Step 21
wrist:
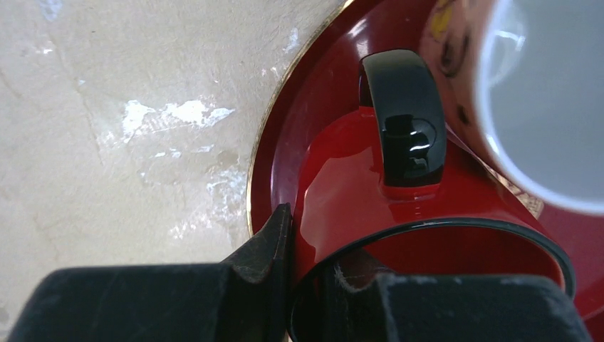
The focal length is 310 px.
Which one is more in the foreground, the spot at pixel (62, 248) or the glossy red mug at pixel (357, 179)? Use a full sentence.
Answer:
Comparing how far the spot at pixel (62, 248) and the glossy red mug at pixel (357, 179) are from the camera, the nearer is the glossy red mug at pixel (357, 179).
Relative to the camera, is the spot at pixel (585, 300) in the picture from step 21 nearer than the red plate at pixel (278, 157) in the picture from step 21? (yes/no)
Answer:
no
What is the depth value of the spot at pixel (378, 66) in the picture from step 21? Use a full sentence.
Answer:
The camera depth at the spot at pixel (378, 66) in the picture from step 21 is 8.7 cm.
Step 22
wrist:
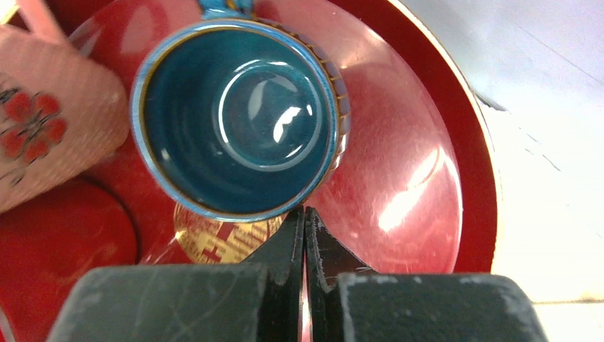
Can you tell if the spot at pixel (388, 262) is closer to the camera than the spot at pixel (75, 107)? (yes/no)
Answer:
no
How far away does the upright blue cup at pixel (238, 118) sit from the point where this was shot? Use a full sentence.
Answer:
The upright blue cup at pixel (238, 118) is at a depth of 15.1 cm.
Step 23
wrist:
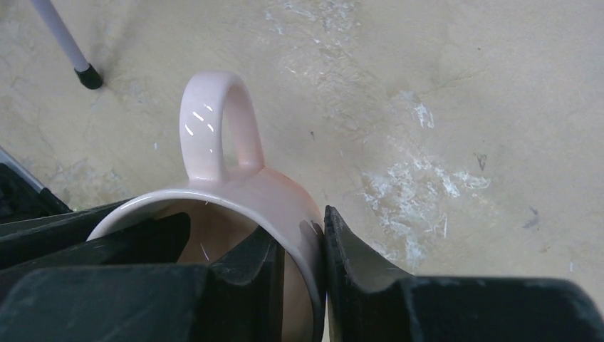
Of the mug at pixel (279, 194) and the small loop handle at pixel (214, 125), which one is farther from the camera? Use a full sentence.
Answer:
Comparing how far the small loop handle at pixel (214, 125) and the mug at pixel (279, 194) are from the camera, the farther is the mug.
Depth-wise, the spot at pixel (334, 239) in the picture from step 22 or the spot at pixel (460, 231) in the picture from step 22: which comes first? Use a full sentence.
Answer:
Of the spot at pixel (334, 239) in the picture from step 22 and the spot at pixel (460, 231) in the picture from step 22, the one in front from the camera's view is the spot at pixel (334, 239) in the picture from step 22.
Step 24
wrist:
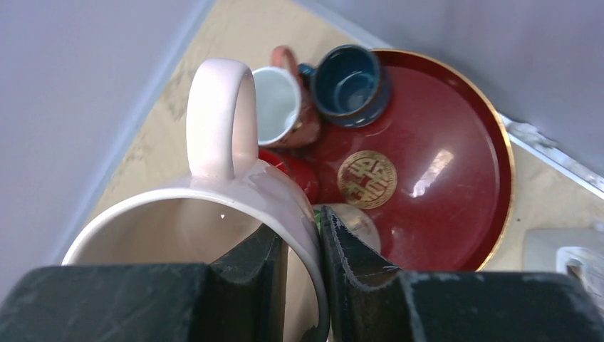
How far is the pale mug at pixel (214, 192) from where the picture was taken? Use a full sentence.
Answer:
The camera sees the pale mug at pixel (214, 192) at a depth of 9.7 cm.
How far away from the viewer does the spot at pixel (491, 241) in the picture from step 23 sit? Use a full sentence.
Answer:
Along the camera's viewing axis, the spot at pixel (491, 241) in the picture from step 23 is 29.0 cm out.
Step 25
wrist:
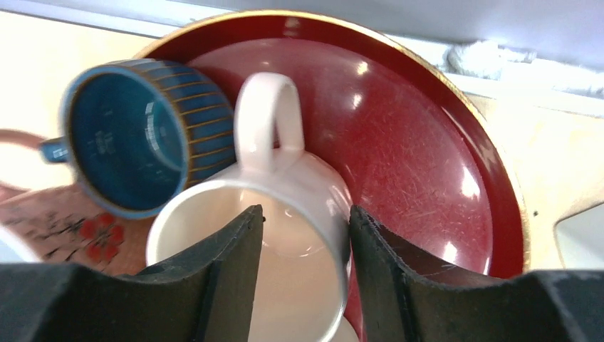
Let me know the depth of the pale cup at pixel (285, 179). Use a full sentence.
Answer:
The pale cup at pixel (285, 179) is at a depth of 13.3 cm.
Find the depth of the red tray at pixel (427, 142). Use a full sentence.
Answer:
Relative to the camera, the red tray at pixel (427, 142) sits at a depth of 18.2 cm.
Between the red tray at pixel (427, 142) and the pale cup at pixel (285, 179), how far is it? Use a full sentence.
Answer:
The vector from the pale cup at pixel (285, 179) to the red tray at pixel (427, 142) has a length of 9.7 cm.
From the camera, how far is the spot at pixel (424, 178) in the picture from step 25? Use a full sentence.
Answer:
The spot at pixel (424, 178) in the picture from step 25 lies at roughly 18.9 cm from the camera.
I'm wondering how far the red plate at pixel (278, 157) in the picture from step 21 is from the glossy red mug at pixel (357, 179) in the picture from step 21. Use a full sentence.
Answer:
As the crow flies, the glossy red mug at pixel (357, 179) in the picture from step 21 to the red plate at pixel (278, 157) in the picture from step 21 is 9.4 cm.
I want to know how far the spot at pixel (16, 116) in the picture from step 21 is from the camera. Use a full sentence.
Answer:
In camera coordinates, the spot at pixel (16, 116) in the picture from step 21 has a depth of 19.2 cm.
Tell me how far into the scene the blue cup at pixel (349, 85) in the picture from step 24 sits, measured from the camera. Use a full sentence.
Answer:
The blue cup at pixel (349, 85) in the picture from step 24 appears at a camera distance of 38.2 cm.
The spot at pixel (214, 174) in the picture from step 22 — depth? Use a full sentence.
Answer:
The spot at pixel (214, 174) in the picture from step 22 has a depth from the camera of 14.2 cm.
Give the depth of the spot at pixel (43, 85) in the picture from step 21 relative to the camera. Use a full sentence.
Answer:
Measured from the camera, the spot at pixel (43, 85) in the picture from step 21 is 18.4 cm away.
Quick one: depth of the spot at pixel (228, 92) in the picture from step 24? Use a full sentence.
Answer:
The spot at pixel (228, 92) in the picture from step 24 is at a depth of 10.6 cm.
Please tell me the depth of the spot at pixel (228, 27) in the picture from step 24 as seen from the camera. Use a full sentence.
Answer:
From where the picture was taken, the spot at pixel (228, 27) in the picture from step 24 is about 47.8 cm away.
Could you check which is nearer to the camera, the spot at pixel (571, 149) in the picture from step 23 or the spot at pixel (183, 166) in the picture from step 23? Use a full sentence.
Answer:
Of the spot at pixel (571, 149) in the picture from step 23 and the spot at pixel (183, 166) in the picture from step 23, the camera is closer to the spot at pixel (571, 149) in the picture from step 23.
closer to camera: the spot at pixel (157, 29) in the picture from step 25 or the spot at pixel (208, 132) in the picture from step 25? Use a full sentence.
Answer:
Looking at the spot at pixel (157, 29) in the picture from step 25 and the spot at pixel (208, 132) in the picture from step 25, the camera sits closer to the spot at pixel (208, 132) in the picture from step 25.
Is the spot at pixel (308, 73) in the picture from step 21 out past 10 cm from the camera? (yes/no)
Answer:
yes
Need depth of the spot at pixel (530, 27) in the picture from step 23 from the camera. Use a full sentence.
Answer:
The camera sees the spot at pixel (530, 27) in the picture from step 23 at a depth of 25.7 cm.
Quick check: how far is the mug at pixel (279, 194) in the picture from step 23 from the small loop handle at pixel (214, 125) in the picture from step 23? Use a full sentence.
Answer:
The direct distance between the mug at pixel (279, 194) in the picture from step 23 and the small loop handle at pixel (214, 125) in the picture from step 23 works out to 3.9 cm.
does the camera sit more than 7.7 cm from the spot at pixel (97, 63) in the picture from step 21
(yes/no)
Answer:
yes
